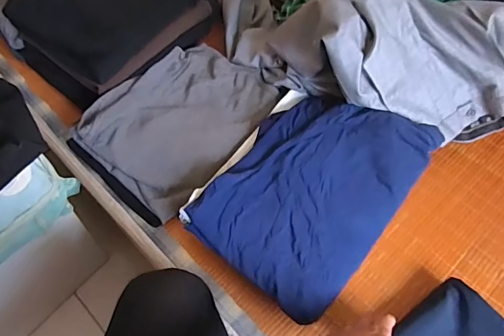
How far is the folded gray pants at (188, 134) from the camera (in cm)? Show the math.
Edge pixels: (249, 66), (122, 202)
Physical size ≈ 34.5 cm
Size in the image = √((249 − 122)² + (202 − 66)²) = 186 px
Focal length ≈ 420 px
Depth = focal length × physical size / size in the image = 420 × 34.5 / 186 = 77.9 cm
